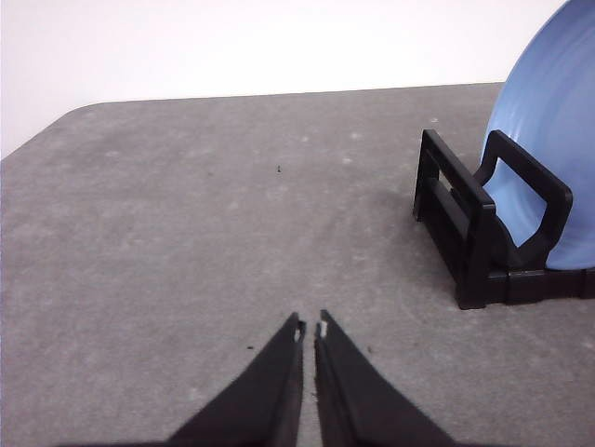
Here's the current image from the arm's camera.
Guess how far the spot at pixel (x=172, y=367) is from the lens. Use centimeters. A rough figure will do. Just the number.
25
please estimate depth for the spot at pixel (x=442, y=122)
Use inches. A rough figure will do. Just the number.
22
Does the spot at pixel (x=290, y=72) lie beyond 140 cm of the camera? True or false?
false
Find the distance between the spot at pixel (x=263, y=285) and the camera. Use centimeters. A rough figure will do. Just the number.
31
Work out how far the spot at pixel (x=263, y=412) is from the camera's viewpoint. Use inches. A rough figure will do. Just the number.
3
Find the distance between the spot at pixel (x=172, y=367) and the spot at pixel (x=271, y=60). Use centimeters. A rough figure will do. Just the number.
55
